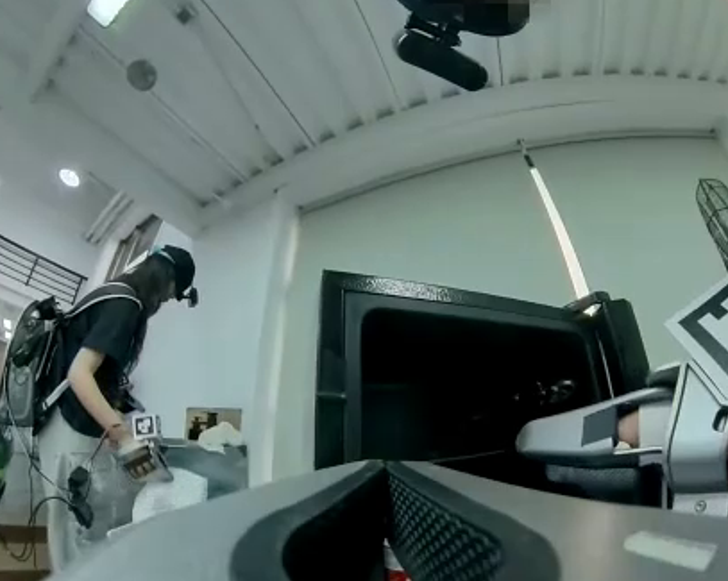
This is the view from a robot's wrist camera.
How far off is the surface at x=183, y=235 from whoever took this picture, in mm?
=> 2769
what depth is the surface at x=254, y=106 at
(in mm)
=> 1713
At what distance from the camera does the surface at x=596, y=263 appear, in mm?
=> 1138
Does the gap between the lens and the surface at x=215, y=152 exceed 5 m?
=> No.
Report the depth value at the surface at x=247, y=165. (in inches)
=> 86.0
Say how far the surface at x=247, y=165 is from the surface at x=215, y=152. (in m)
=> 0.287
